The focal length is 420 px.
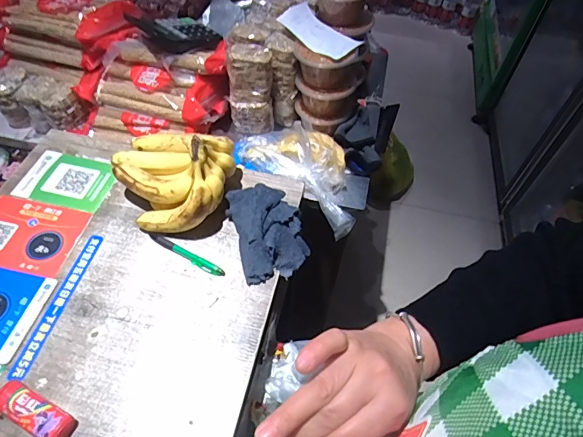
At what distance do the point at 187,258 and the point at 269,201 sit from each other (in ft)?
0.491

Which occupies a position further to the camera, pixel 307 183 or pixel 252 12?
pixel 252 12

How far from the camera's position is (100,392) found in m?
0.511

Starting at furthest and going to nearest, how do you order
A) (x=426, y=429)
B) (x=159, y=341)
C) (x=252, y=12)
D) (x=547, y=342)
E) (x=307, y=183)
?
(x=252, y=12), (x=307, y=183), (x=159, y=341), (x=426, y=429), (x=547, y=342)

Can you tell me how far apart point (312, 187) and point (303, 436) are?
537 mm

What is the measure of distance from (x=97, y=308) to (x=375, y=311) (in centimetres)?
115.4

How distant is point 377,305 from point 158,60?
1.153 meters

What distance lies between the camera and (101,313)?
22.44 inches

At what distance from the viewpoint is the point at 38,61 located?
2.837ft

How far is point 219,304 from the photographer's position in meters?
0.587

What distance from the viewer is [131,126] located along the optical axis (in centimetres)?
80.6

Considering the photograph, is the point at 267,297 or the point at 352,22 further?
the point at 352,22

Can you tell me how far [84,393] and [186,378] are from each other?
0.123m

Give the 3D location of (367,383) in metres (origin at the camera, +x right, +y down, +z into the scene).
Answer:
(0.049, 0.108, 0.272)

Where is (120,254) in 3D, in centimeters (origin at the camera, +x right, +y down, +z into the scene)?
(-25.8, 5.5, 62.6)

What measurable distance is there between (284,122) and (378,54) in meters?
0.460

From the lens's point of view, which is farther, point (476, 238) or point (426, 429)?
point (476, 238)

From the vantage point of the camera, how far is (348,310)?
149.4 centimetres

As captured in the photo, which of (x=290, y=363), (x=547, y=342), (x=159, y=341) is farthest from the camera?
(x=290, y=363)

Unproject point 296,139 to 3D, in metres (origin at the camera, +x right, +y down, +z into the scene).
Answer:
(0.010, -0.149, 0.784)

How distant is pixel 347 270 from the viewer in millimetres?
1624

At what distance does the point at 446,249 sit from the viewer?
1.754 metres

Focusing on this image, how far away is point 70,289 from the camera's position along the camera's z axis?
0.591 m
